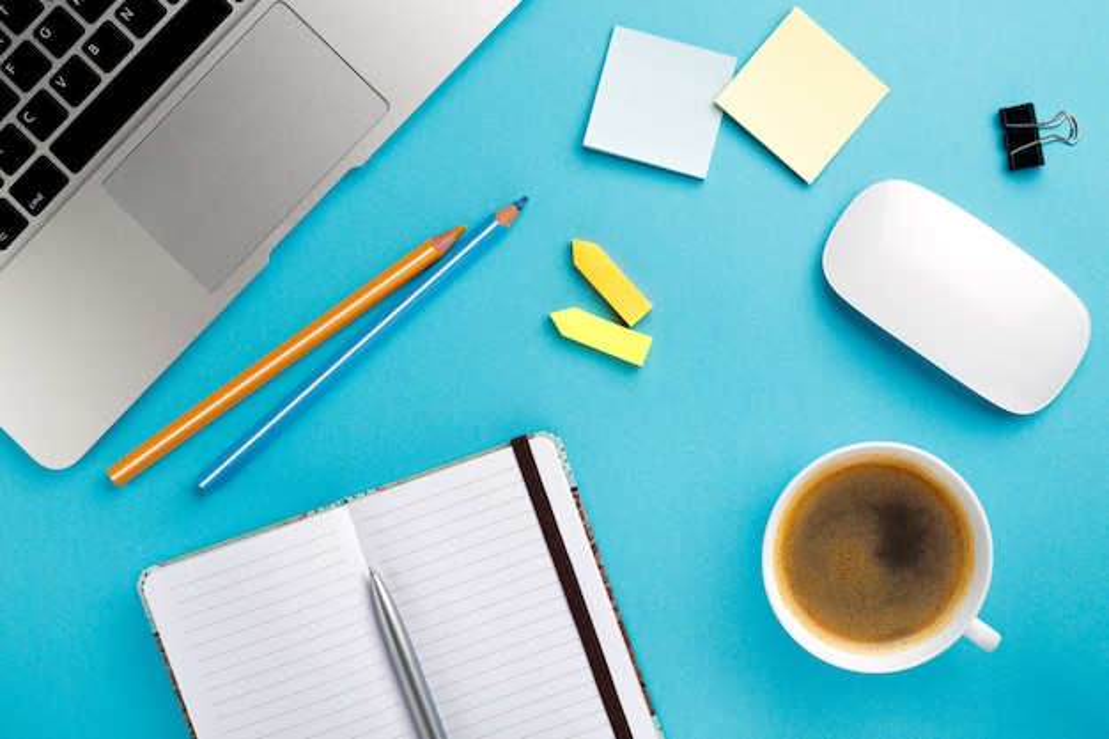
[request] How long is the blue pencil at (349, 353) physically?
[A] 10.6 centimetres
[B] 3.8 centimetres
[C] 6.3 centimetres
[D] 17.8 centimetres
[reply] D
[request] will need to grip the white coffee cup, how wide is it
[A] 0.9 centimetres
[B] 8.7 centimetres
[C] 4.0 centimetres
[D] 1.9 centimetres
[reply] B
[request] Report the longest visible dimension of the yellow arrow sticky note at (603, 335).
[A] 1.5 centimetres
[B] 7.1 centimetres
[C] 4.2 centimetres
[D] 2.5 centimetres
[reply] C
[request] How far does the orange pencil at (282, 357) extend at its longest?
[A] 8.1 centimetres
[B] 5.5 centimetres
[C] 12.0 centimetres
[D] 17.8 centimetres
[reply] D
